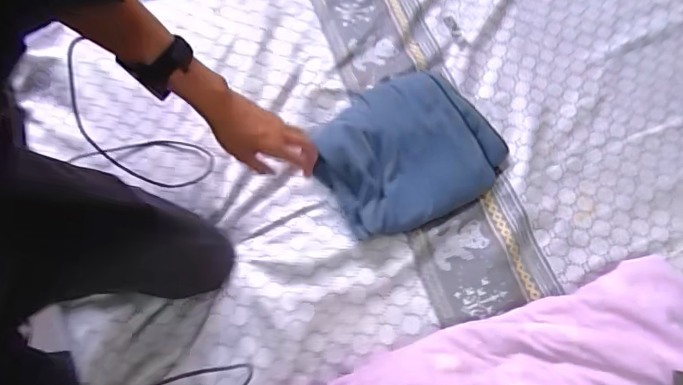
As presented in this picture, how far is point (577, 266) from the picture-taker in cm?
79.4

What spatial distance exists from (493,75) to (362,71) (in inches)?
10.01

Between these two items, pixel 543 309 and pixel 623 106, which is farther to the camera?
pixel 623 106

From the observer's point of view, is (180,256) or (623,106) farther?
(623,106)

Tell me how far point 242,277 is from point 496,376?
41.0 centimetres

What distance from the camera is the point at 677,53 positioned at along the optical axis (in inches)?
36.42

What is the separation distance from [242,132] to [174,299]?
364 mm

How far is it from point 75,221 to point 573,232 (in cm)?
77.4

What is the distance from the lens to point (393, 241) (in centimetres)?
80.0

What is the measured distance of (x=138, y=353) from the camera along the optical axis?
0.758 meters

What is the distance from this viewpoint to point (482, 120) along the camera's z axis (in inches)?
33.49

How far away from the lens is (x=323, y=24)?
0.957m

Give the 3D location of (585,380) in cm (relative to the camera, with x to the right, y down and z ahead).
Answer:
(33.5, 25.6, 66.4)

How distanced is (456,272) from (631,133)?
0.429 meters

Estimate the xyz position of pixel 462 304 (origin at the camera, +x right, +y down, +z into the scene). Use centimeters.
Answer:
(19.4, 17.9, 77.5)

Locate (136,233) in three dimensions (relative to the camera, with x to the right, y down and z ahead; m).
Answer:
(-0.290, 0.057, 0.681)

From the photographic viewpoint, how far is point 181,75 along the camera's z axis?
1.670 feet

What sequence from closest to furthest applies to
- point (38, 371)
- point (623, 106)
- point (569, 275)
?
1. point (38, 371)
2. point (569, 275)
3. point (623, 106)

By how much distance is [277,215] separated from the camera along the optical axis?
2.719ft

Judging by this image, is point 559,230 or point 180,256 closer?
point 180,256

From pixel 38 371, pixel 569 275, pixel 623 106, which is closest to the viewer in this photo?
pixel 38 371

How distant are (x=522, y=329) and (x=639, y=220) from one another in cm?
33.0

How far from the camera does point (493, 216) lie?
2.695ft
